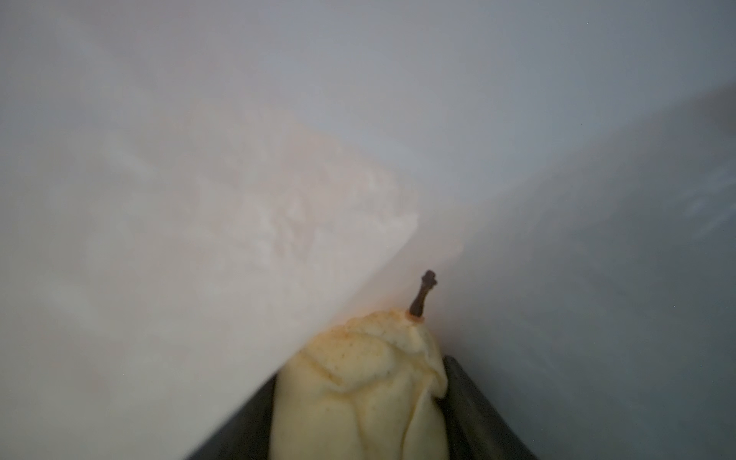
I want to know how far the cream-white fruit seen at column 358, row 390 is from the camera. That's 7.7 cm.
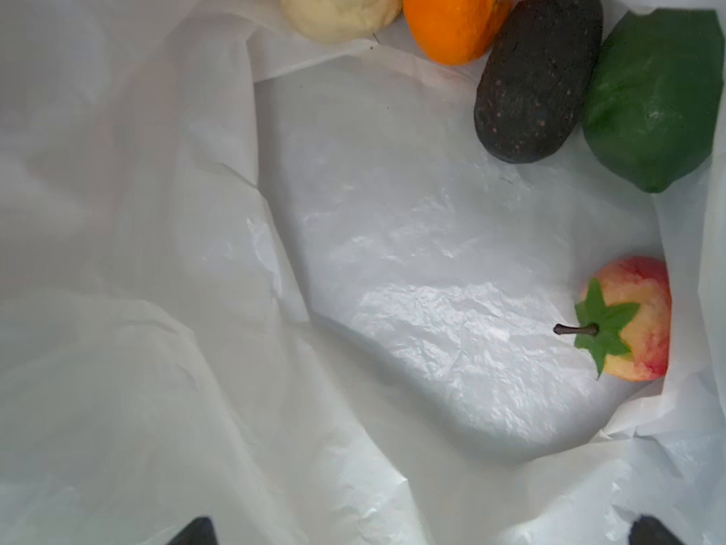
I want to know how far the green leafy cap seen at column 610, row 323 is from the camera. That's 20.5 cm.
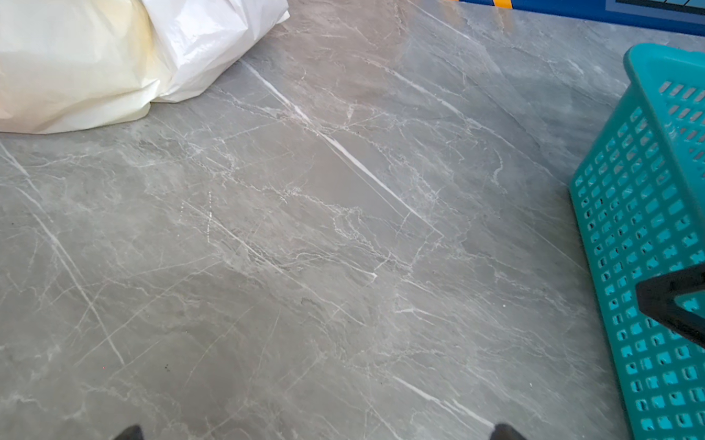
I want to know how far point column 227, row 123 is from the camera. That's 29.7 cm.
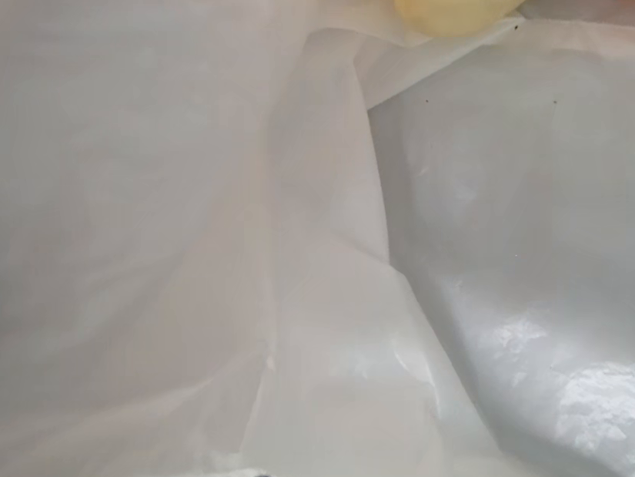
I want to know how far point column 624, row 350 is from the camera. That's 17.3 cm.
